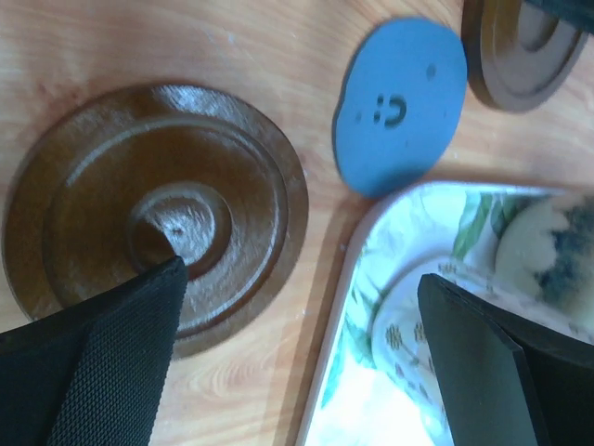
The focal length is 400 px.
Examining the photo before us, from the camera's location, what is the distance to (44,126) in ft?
0.394

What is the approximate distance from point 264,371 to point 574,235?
7.74 inches

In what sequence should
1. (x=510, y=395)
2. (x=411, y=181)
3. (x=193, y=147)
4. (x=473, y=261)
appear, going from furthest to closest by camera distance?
1. (x=473, y=261)
2. (x=411, y=181)
3. (x=193, y=147)
4. (x=510, y=395)

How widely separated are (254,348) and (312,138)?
109mm

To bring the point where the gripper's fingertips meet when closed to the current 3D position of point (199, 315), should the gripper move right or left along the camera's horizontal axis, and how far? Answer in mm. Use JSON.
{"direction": "left", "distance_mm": 45}

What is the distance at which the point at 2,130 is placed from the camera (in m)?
0.115

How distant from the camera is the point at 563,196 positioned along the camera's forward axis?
0.844 feet

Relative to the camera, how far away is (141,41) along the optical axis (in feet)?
0.412

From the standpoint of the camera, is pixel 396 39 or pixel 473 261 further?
pixel 473 261

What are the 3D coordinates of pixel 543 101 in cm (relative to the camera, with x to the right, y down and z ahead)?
(15.3, -7.5, 24.4)

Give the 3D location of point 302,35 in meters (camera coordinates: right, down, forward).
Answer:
(0.002, -0.072, 0.154)

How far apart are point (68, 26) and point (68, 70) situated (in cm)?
1.2

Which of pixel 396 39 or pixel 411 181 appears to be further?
pixel 411 181

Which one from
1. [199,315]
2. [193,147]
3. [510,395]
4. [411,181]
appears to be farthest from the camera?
[411,181]

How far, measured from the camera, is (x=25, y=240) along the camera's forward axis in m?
0.128

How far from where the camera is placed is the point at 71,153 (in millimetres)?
126

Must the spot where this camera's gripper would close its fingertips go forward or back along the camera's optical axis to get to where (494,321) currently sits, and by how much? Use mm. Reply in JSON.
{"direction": "back", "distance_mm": 56}

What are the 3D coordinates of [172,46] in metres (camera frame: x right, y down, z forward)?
(-0.041, -0.057, 0.131)

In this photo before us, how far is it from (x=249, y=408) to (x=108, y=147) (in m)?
0.158

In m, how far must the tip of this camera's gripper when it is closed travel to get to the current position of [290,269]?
0.047

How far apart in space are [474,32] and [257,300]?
168 millimetres

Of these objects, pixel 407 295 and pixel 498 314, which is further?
pixel 407 295

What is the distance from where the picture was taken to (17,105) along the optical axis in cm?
11.5

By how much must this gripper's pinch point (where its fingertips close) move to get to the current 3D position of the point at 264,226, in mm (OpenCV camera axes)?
(-16, -19, 28)

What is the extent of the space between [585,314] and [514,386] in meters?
0.190

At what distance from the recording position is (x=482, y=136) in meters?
0.240

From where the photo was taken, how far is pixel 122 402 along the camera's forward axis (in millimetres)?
100
